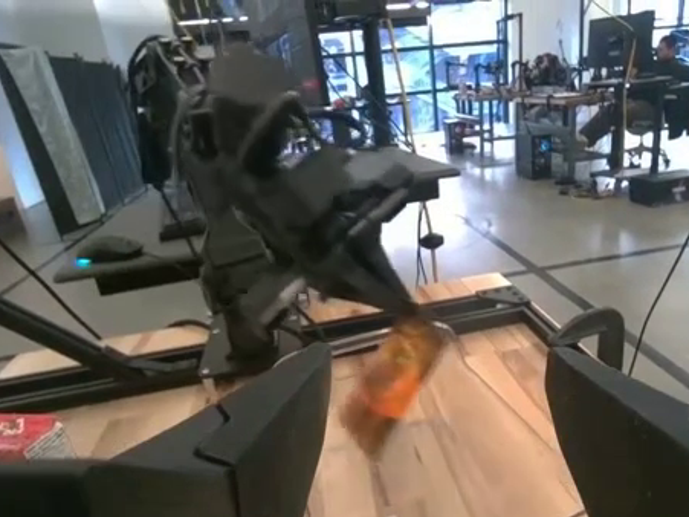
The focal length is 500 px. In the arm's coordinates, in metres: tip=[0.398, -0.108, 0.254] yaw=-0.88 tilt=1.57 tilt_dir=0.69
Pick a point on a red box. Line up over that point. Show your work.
Red box: pixel (0, 436)
Spot straight below the gripper: below the picture
Error right in the picture ≈ -0.310 m
Error up in the picture ≈ 0.193 m
Picture right, in the arm's axes = (cos(yaw), sin(yaw)) = (cos(-0.88), sin(-0.88)) = (0.637, -0.771)
Picture up, in the arm's axes = (-sin(yaw), cos(yaw)) = (0.771, 0.637)
Move = error right * picture right + error up * picture up = -0.310 * (0.637, -0.771) + 0.193 * (0.771, 0.637) = (-0.049, 0.362) m
New position = tip + move = (0.398, -0.108) + (-0.049, 0.362) = (0.349, 0.254) m
Length of the move = sqrt((-0.049)^2 + 0.362^2) = 0.365 m
Lined up already (within 0.02 m)? 0.365 >= 0.02, so no
